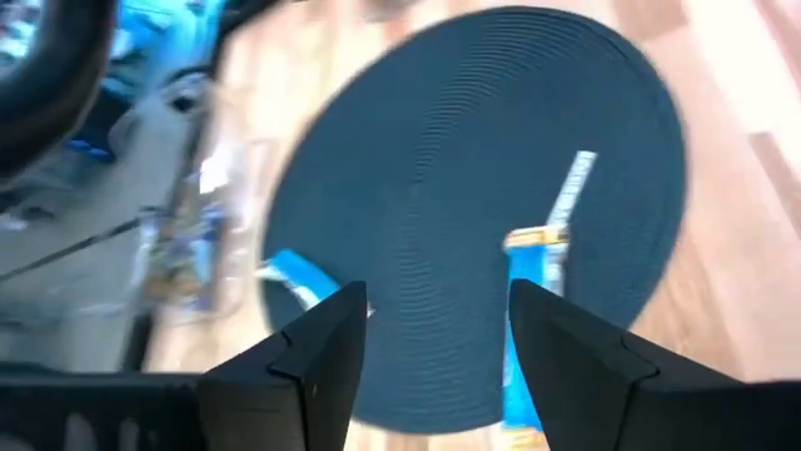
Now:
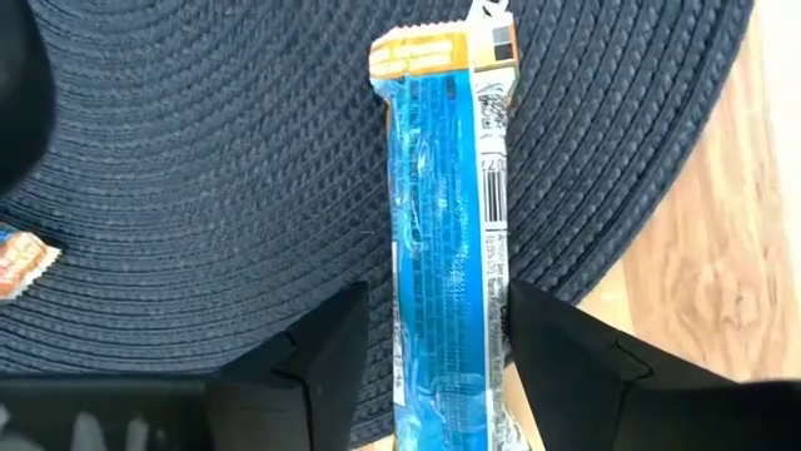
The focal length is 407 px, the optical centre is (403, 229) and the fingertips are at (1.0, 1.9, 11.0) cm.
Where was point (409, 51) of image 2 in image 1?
[521, 238]
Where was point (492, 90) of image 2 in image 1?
[555, 251]
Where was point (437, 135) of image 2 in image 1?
[531, 267]
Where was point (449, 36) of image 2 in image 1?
[538, 232]
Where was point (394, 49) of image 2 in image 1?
[515, 237]
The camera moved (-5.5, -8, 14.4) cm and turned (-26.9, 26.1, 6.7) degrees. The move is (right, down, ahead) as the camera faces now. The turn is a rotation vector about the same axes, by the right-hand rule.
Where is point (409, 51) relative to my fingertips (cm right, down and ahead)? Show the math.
Match in image 1: (521, 238)
Lens distortion: small
With the camera's turn undone = (521, 238) rotated by (26.9, -26.1, -6.7) degrees = (319, 29)
Disparity in x = 319 − 409 = -90 px
Pixels from centre = 319 − 403 = -84 px
Depth = (focal length × move right − pixels from centre × move ahead) ÷ disparity = (407 × (-5.5) − (-84) × 14.4) ÷ (-90) = (-2238.5 − (-1209.6)) ÷ (-90) = -1028.9 ÷ (-90) = 11.4 cm
Right of the camera = (x − centre x) × depth ÷ focal length = (409 − 403) × 11.4 ÷ 407 = 0.2 cm
Down from the camera = (y − centre y) × depth ÷ focal length = (51 − 229) × 11.4 ÷ 407 = -5.0 cm
Offset = (right, down, depth) − fingertips = (0.2, -5.0, 11.4) − (1.0, 1.9, 11.0) = (-0.8, -6.9, 0.4) cm
Between the fingers? no
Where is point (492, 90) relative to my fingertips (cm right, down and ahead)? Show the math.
Match in image 1: (555, 251)
Lens distortion: small
With the camera's turn undone = (555, 251) rotated by (26.9, -26.1, -6.7) degrees = (354, 43)
Disparity in x = 354 − 492 = -138 px
Pixels from centre = 354 − 403 = -49 px
Depth = (focal length × move right − pixels from centre × move ahead) ÷ disparity = (407 × (-5.5) − (-49) × 14.4) ÷ (-138) = (-2238.5 − (-705.6)) ÷ (-138) = -1532.9 ÷ (-138) = 11.1 cm
Right of the camera = (x − centre x) × depth ÷ focal length = (492 − 403) × 11.1 ÷ 407 = 2.4 cm
Down from the camera = (y − centre y) × depth ÷ focal length = (90 − 229) × 11.1 ÷ 407 = -3.8 cm
Offset = (right, down, depth) − fingertips = (2.4, -3.8, 11.1) − (1.0, 1.9, 11.0) = (1.4, -5.7, 0.1) cm
Between the fingers? no
